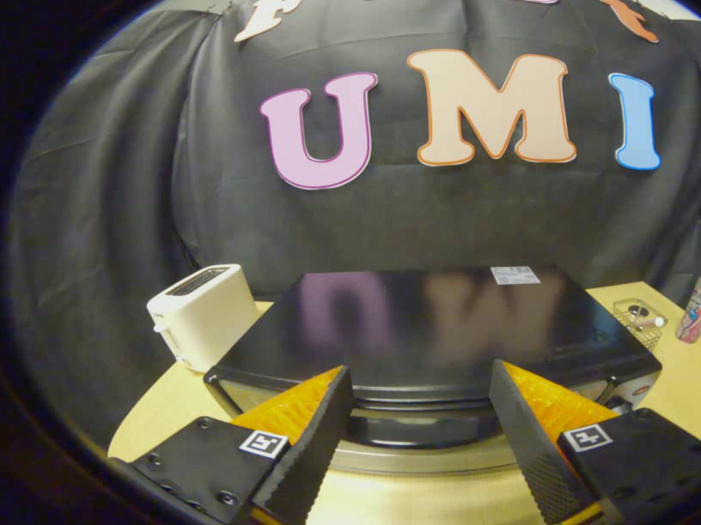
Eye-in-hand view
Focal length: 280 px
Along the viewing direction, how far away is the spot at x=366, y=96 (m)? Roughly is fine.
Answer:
0.49
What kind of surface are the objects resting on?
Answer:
They are resting on a light-coloured tabletop that resembles pale wood.
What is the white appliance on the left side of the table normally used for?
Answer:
It is normally used for toasting slices of bread.
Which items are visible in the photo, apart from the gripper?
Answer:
A white toaster, a black oven-like appliance, a small wire basket, a partly visible colourful item, colourful cut-out letters and a dark curtain.
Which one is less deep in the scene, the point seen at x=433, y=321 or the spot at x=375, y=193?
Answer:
point seen at x=433, y=321
